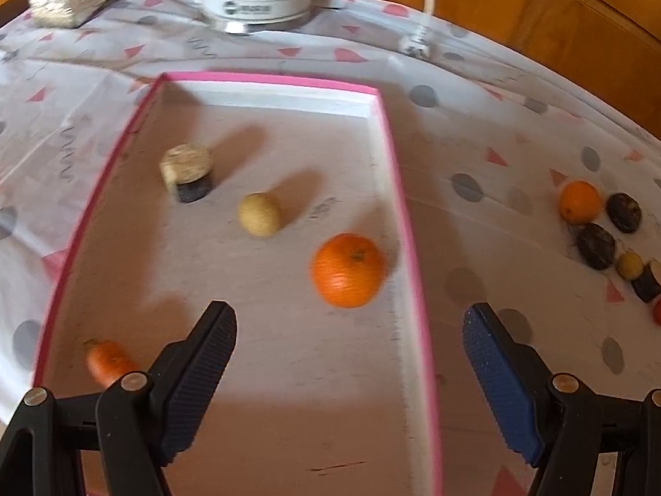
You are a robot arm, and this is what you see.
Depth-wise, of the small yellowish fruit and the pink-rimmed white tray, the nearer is the pink-rimmed white tray.
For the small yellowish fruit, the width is 2.5cm.
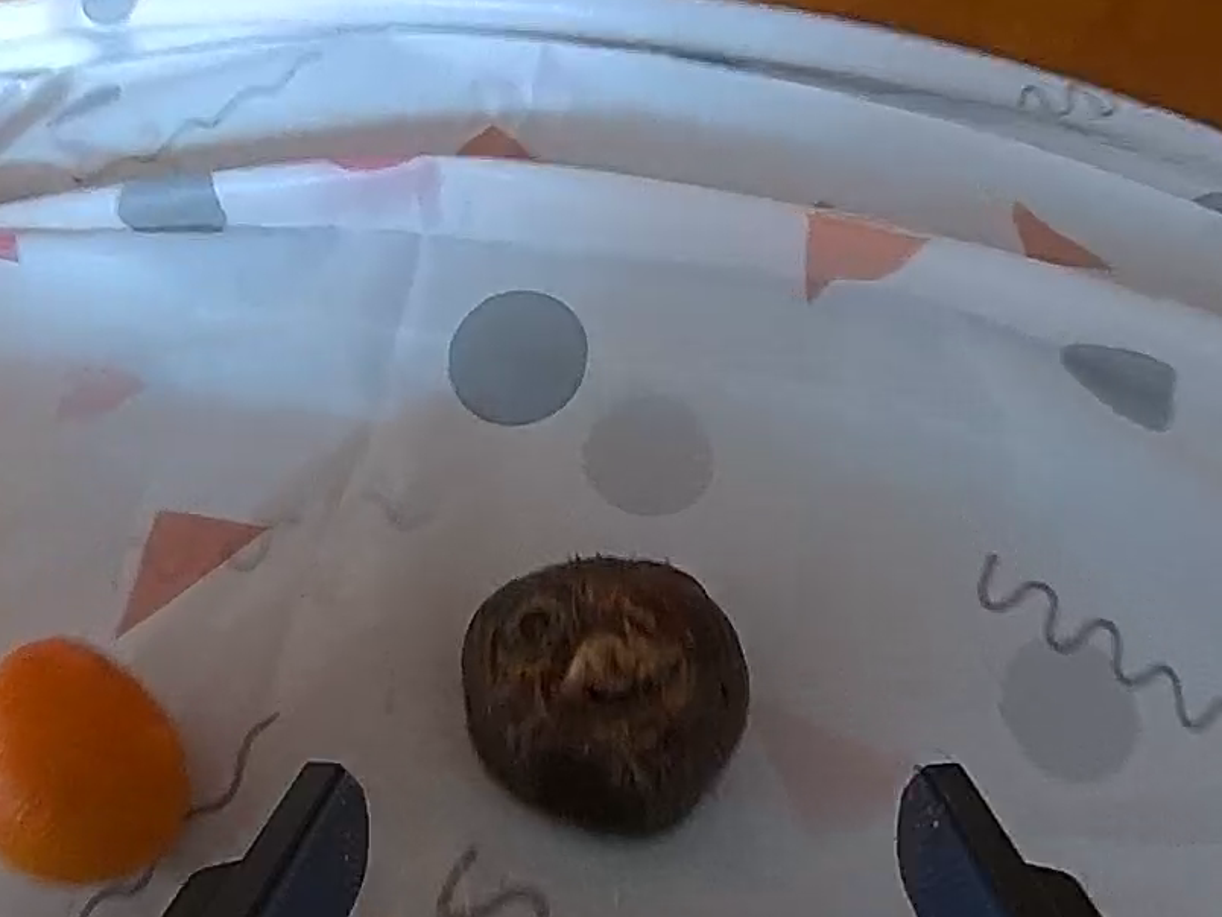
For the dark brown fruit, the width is 4.5cm.
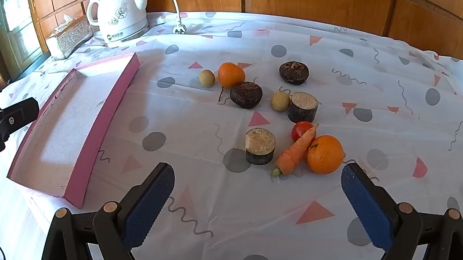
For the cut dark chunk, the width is 3.0cm.
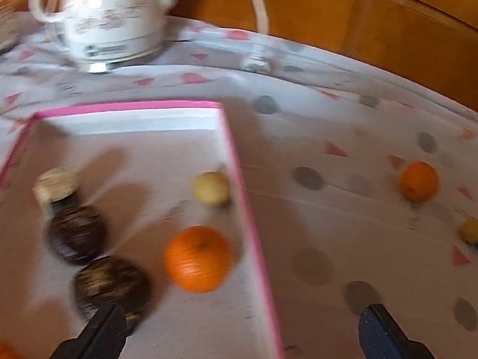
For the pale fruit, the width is 2.8cm.
